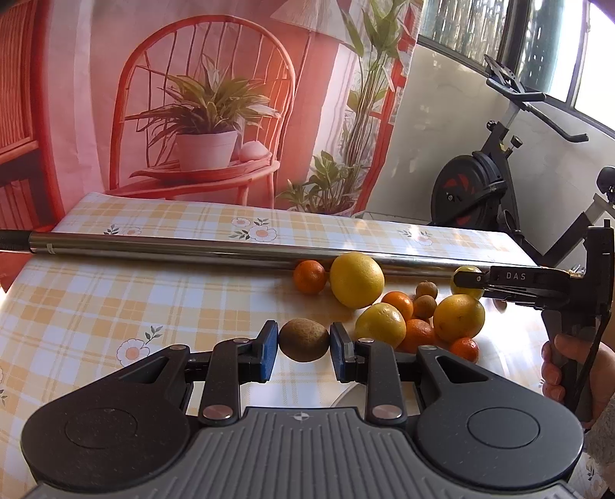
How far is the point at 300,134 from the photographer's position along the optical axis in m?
0.706

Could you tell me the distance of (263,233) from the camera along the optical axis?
392 millimetres

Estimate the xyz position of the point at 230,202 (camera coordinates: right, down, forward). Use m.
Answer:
(-0.173, -0.140, 0.669)

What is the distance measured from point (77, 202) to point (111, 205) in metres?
0.115

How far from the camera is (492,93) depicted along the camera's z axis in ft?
3.740

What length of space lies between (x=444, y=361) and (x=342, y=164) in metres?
0.870

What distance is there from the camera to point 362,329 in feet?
0.824

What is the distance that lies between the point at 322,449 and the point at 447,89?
1.627 m

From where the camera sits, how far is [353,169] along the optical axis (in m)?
0.931

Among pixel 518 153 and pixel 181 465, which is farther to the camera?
pixel 518 153

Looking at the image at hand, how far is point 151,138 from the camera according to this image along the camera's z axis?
45.7 cm

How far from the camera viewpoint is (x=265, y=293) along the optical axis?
0.984ft

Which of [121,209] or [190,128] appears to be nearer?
[121,209]

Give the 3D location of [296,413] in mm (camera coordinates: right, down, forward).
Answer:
(-1, 36, 60)

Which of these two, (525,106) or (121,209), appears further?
(525,106)

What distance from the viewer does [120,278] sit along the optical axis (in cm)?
27.1

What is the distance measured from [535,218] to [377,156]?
84.2cm
